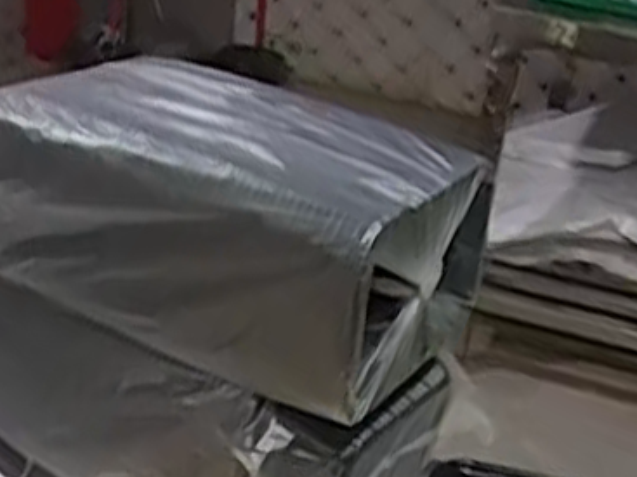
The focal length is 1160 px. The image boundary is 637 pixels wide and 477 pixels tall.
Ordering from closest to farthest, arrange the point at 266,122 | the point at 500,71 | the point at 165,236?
the point at 165,236 < the point at 266,122 < the point at 500,71

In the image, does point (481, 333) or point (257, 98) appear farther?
point (481, 333)

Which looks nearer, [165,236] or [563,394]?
[165,236]

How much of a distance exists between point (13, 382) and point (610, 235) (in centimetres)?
207.0

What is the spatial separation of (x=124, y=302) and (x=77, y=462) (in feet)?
0.391

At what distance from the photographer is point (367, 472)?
0.707m

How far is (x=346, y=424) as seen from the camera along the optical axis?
2.181 feet

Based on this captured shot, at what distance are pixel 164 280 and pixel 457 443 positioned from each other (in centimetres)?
26.9

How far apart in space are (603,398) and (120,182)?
2.172 meters

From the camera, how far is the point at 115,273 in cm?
69.4

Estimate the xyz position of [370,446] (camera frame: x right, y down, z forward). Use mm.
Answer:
(32, 127, 710)

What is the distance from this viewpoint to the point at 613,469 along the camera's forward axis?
9.114 feet

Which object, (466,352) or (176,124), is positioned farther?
(466,352)

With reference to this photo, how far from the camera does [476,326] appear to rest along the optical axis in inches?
105.06

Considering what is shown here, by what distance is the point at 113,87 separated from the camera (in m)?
0.747

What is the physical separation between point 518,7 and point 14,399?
6.340 feet

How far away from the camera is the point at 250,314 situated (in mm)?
656

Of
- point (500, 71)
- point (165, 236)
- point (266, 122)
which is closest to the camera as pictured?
point (165, 236)

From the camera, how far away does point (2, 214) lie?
0.711 m

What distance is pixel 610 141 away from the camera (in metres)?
2.705

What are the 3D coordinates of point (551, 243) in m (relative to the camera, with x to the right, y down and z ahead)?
(0.544, 0.012, 2.696)

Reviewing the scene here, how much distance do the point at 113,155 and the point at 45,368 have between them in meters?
0.174

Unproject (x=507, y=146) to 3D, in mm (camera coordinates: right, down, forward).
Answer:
(479, -233, 2921)
